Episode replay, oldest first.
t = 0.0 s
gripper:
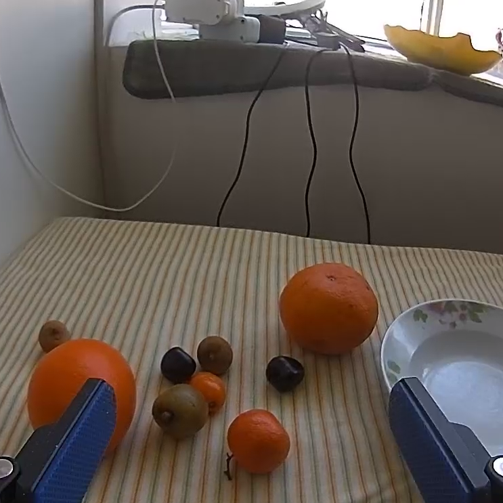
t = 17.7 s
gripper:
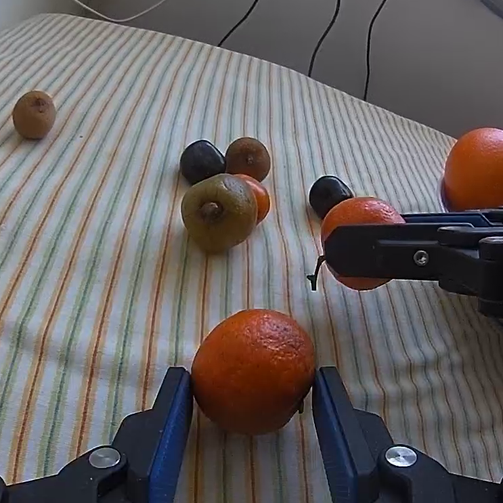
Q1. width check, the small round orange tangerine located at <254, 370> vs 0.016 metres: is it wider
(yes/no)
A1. Yes.

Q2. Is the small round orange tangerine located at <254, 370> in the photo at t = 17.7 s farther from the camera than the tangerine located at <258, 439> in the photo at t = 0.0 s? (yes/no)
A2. No.

